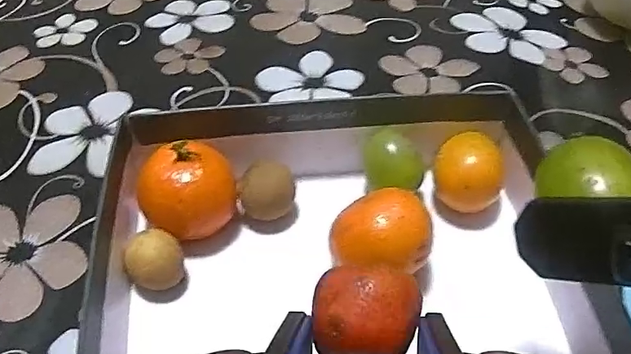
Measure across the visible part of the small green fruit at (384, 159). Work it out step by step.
True span ≈ 2.6 cm
Edge pixels: (363, 159), (423, 160)
Span in pixels = √((423 − 363)² + (160 − 159)²) = 60 px
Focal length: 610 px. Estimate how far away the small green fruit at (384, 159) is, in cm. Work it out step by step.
Depth = focal length × true span ÷ span in pixels = 610 × 2.6 ÷ 60 = 26.4 cm
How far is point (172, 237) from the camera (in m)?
0.230
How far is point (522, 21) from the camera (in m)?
0.411
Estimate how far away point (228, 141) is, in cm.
26.0
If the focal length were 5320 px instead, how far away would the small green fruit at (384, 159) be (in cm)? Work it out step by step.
Depth = focal length × true span ÷ span in pixels = 5320 × 2.6 ÷ 60 = 230.5 cm
